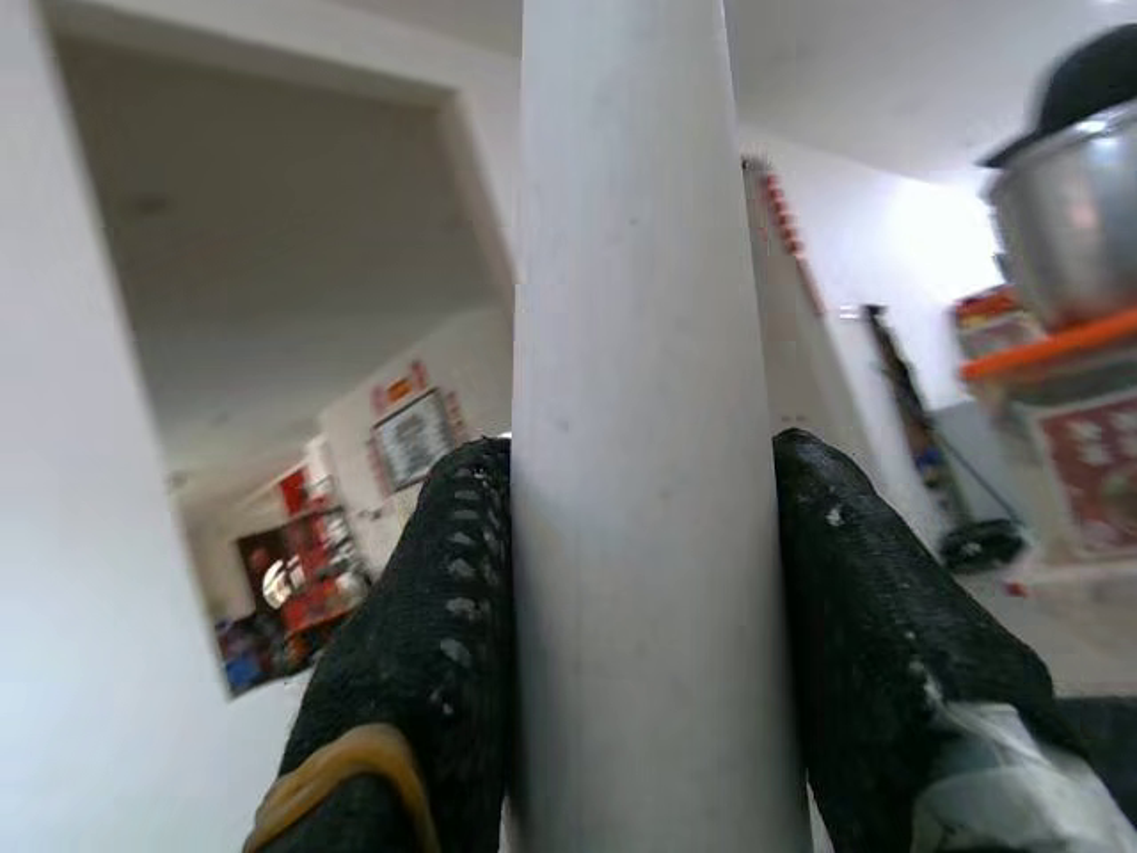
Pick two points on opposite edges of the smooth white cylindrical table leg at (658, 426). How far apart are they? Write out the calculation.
Actual span ≈ 2.8 cm
Endpoints: (514, 428), (768, 425)
Span in the image = √((768 − 514)² + (428 − 425)²) = 254 px
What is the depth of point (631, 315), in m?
0.07
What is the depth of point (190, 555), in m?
0.91
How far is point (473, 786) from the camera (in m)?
0.06
